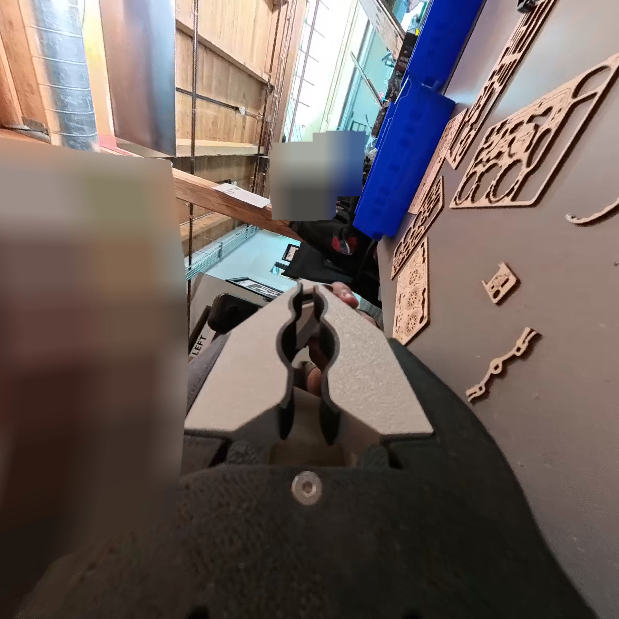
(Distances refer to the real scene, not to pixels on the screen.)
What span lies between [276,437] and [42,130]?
303.3 cm

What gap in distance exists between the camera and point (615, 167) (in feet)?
0.45

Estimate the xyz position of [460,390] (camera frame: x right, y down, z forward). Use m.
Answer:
(0.114, 0.062, 0.196)

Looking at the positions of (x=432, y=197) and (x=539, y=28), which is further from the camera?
(x=432, y=197)

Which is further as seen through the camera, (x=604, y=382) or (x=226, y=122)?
(x=226, y=122)

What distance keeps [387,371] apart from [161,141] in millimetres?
2841

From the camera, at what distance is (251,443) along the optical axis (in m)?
0.07

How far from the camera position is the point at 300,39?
489.0 cm

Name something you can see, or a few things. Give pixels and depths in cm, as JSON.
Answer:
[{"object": "blue bin", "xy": [402, 161], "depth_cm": 53.5}]

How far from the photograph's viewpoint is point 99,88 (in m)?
1.93

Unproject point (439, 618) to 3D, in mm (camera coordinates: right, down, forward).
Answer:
(18, 44, 37)

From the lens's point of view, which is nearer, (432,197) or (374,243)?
(432,197)

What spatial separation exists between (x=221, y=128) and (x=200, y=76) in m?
0.87

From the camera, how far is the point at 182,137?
3.65m

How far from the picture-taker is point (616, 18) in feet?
0.57

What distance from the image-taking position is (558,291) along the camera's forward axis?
144 millimetres

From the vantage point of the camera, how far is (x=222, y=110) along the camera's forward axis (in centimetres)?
434.8

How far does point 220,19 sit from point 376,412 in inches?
217.73
